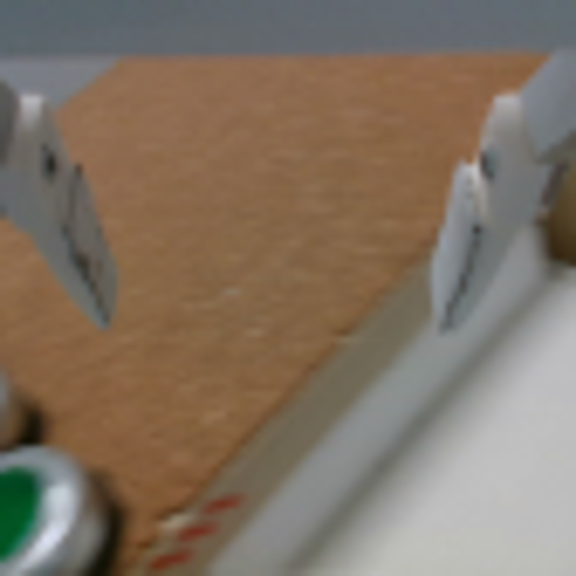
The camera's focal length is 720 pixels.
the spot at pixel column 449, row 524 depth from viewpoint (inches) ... 15.0
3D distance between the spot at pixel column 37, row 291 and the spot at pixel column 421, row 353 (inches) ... 9.4
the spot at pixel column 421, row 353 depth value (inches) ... 15.4
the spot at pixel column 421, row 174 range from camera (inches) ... 15.7
